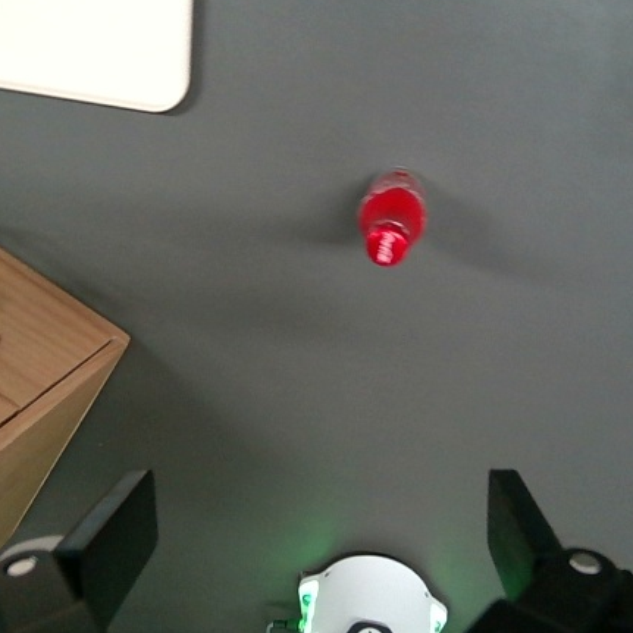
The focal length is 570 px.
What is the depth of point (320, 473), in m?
0.673
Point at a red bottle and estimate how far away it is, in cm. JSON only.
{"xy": [391, 216], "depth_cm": 40.1}
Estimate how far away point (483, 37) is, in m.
0.494
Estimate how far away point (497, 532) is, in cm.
13.1
